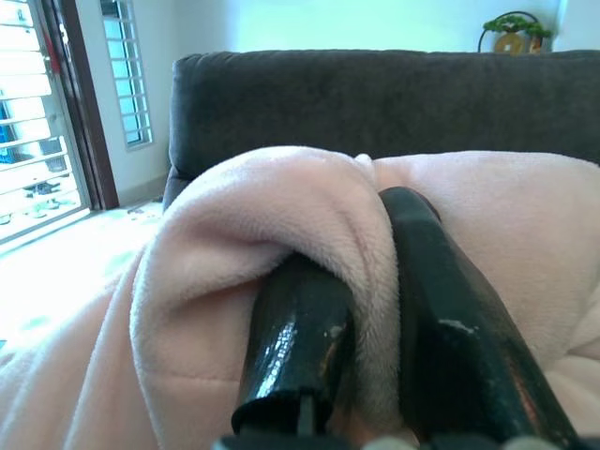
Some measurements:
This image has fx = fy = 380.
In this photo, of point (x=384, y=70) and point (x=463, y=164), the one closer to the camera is point (x=463, y=164).
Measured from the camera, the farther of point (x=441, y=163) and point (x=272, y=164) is point (x=441, y=163).
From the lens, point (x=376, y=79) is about 512 millimeters away.
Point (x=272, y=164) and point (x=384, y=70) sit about 498 millimeters from each other.
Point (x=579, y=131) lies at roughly 457 millimeters from the camera.
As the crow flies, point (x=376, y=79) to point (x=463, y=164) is 455 millimeters.
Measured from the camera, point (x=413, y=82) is 501 millimeters away.
